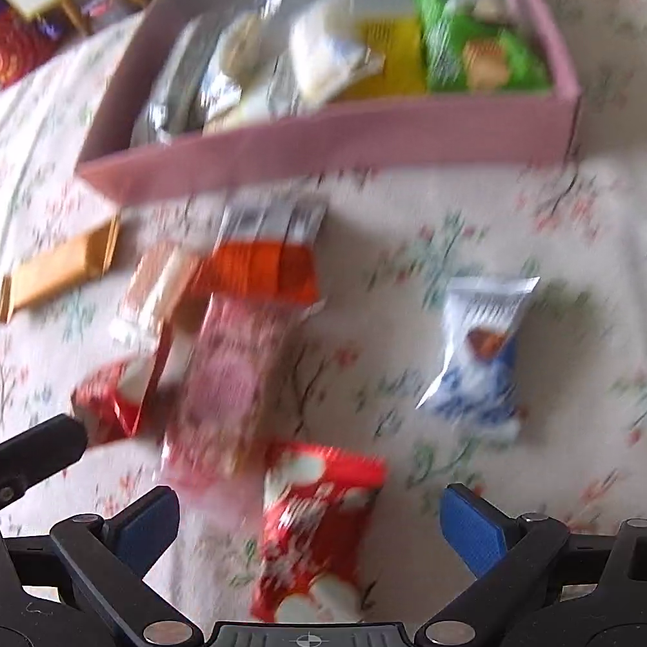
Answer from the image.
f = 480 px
[INFO] the pink packet at pixel column 214, row 427 maximum length (cm): 7
[INFO] farther one between the yellow packet at pixel column 393, row 37 and the blue-white packet at pixel column 483, row 311: yellow packet
[INFO] line length the blue-white packet at pixel column 483, row 311 to the yellow packet at pixel column 393, row 37 (cm): 16
[INFO] closer to viewer the pink packet at pixel column 214, row 427 vs the red packet at pixel column 318, row 491: red packet
